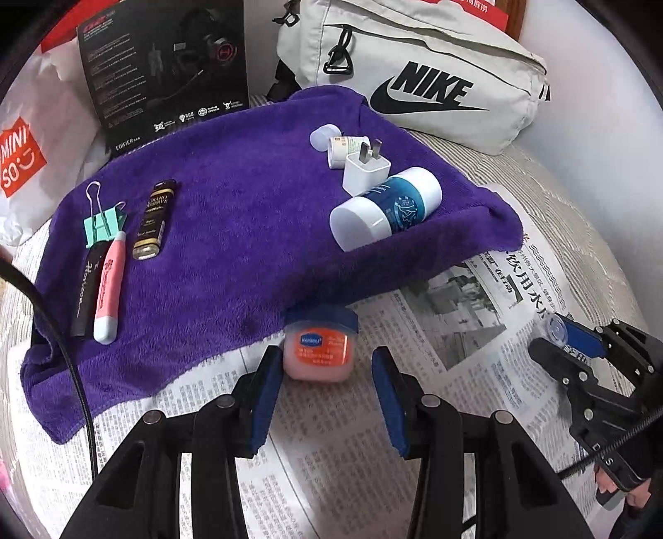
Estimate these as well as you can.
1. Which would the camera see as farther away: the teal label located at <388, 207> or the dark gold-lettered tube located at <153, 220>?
dark gold-lettered tube
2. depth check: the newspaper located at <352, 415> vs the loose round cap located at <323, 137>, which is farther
loose round cap
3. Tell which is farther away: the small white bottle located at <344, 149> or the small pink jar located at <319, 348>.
small white bottle
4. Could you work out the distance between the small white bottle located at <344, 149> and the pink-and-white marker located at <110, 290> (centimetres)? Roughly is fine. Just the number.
19
